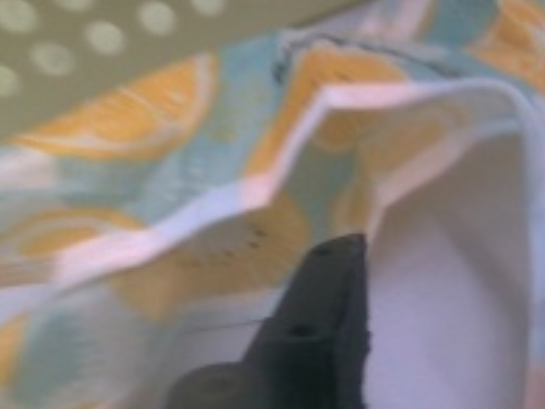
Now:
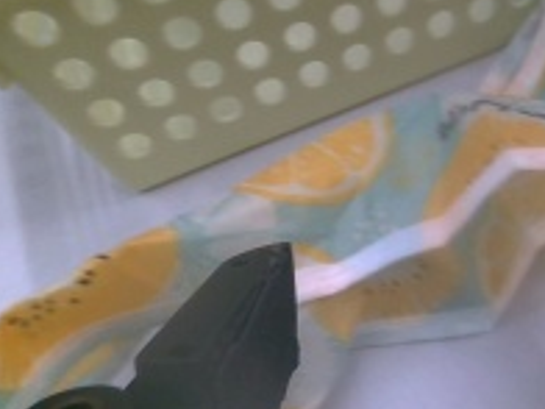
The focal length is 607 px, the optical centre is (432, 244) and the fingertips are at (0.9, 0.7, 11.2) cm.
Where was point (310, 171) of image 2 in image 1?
[110, 120]
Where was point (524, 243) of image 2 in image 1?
[374, 202]
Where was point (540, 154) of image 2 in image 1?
[364, 91]
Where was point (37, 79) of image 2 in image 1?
out of view
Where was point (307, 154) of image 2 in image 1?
[110, 101]
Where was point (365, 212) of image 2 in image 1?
[181, 169]
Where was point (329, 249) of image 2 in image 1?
[136, 213]
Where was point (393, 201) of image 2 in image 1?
[213, 155]
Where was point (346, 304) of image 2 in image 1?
[157, 279]
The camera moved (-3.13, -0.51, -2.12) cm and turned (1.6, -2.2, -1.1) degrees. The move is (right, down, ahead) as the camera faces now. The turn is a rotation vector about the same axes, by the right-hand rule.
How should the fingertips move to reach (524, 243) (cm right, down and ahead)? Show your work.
Match in image 1: (374, 202)
Lens distortion: small
Corrected for the turn = (374, 202) rotated by (-1.6, 2.2, 1.1) degrees = (398, 218)
Disparity in x = 398 − 524 = -126 px
Pixels from centre = 398 − 432 = -34 px
Depth = (focal length × move right − pixels from centre × move ahead) ÷ disparity = (607 × (-3.13) − (-34) × (-2.12)) ÷ (-126) = (-1899.91 − 72.08) ÷ (-126) = -1971.99 ÷ (-126) = 15.7 cm
Right of the camera = (x − centre x) × depth ÷ focal length = (524 − 432) × 15.7 ÷ 607 = 2.4 cm
Down from the camera = (y − centre y) × depth ÷ focal length = (243 − 244) × 15.7 ÷ 607 = 0.0 cm
From the fingertips = (right, down, depth) − fingertips = (2.4, 0.0, 15.7) − (0.9, 0.7, 11.2) = (1.5, -0.7, 4.5) cm
Between the fingers? no
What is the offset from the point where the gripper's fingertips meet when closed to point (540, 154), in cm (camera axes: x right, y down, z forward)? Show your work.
Match in image 1: (364, 91)
Lens distortion: small
Corrected for the turn = (364, 91) rotated by (-1.6, 2.2, 1.1) degrees = (391, 108)
Disparity in x = 391 − 540 = -149 px
Pixels from centre = 391 − 432 = -41 px
Depth = (focal length × move right − pixels from centre × move ahead) ÷ disparity = (607 × (-3.13) − (-41) × (-2.12)) ÷ (-149) = (-1899.91 − 86.92) ÷ (-149) = -1986.83 ÷ (-149) = 13.3 cm
Right of the camera = (x − centre x) × depth ÷ focal length = (540 − 432) × 13.3 ÷ 607 = 2.4 cm
Down from the camera = (y − centre y) × depth ÷ focal length = (154 − 244) × 13.3 ÷ 607 = -2.0 cm
From the fingertips = (right, down, depth) − fingertips = (2.4, -2.0, 13.3) − (0.9, 0.7, 11.2) = (1.5, -2.7, 2.1) cm
Between the fingers? no
